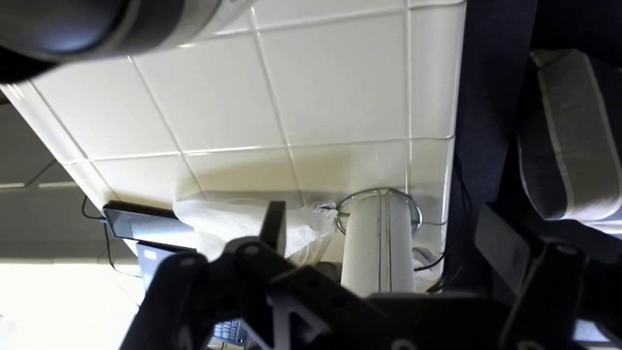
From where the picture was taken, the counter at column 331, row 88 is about 16 inches away.
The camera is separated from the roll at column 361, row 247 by 18 inches.
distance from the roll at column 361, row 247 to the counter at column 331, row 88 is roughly 8 inches
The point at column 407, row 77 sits 15 inches from the camera.
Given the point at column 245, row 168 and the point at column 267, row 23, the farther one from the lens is the point at column 245, row 168.
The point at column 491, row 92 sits 28 inches from the camera.
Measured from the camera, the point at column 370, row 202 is 20 inches away.
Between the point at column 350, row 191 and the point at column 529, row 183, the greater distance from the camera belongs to the point at column 529, row 183.
